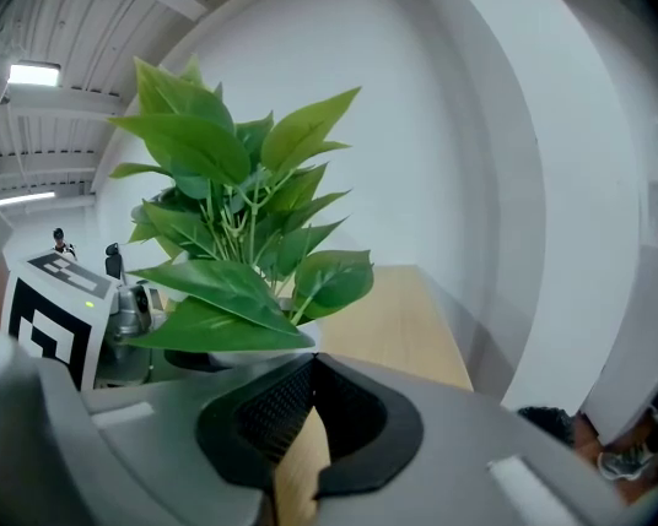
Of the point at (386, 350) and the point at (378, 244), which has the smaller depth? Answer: the point at (386, 350)
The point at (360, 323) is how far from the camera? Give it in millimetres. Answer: ~412 mm
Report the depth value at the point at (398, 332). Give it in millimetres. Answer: ~355 mm
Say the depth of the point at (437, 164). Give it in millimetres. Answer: ~586 mm
